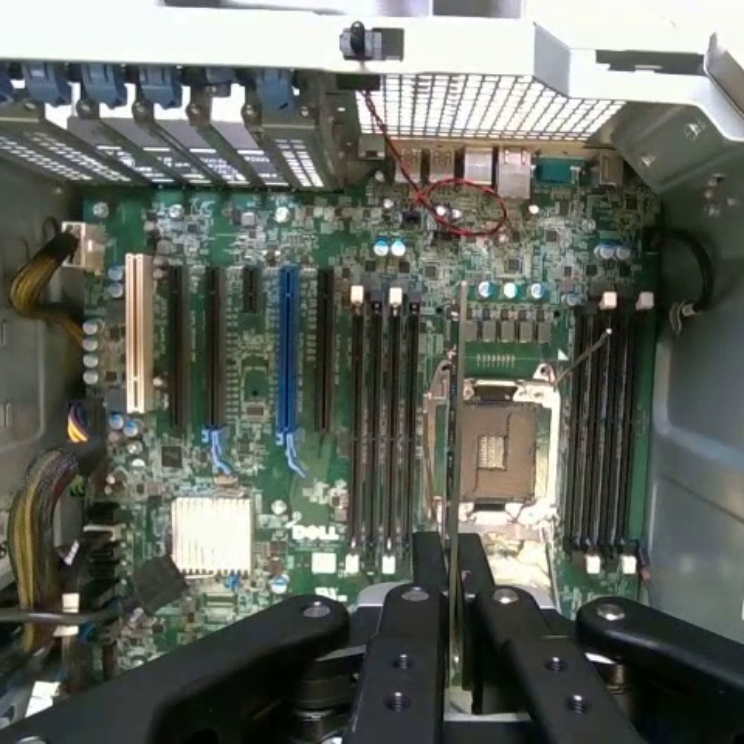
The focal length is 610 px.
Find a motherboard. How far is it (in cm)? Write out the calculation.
Location: (278, 341)
Opposite edges: (106, 428), (650, 397)
Apparent span = √((650 − 106)² + (428 − 397)²) = 545 px
Real span ≈ 30.9 cm
Depth = focal length × real span / apparent span = 610 × 30.9 / 545 = 34.6 cm
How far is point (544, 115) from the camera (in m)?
0.26
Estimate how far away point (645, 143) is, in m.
0.26
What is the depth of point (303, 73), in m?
0.22
